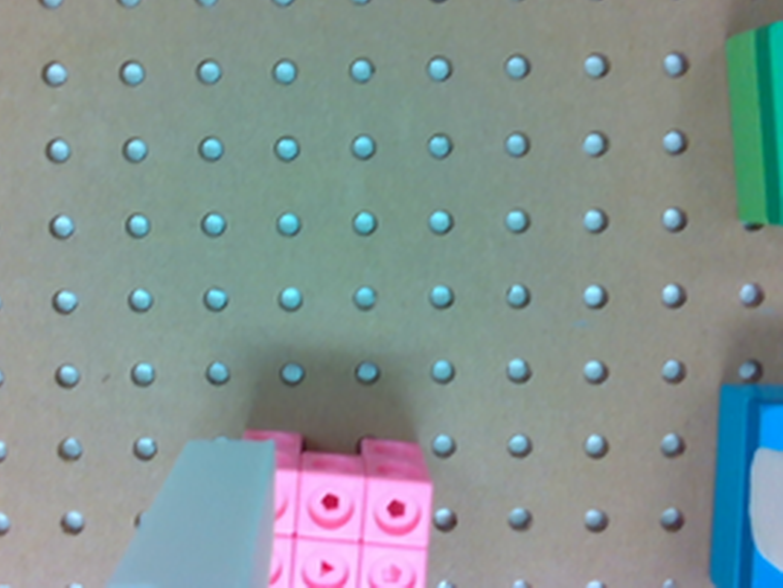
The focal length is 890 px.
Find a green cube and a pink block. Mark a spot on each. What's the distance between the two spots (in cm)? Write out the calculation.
Green cube: at (755, 120), depth ≈ 27.4 cm
Pink block: at (353, 513), depth ≈ 25.7 cm
Difference across the image ≈ 16.8 cm
Depth difference = 27.4 - 25.7 = 1.7 cm
Total distance = sqrt(difference across the image^2 + depth difference^2) = sqrt(16.8^2 + 1.7^2) = 16.9 cm
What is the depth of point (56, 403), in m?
0.294
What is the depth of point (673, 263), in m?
0.290
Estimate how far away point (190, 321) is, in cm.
29.2
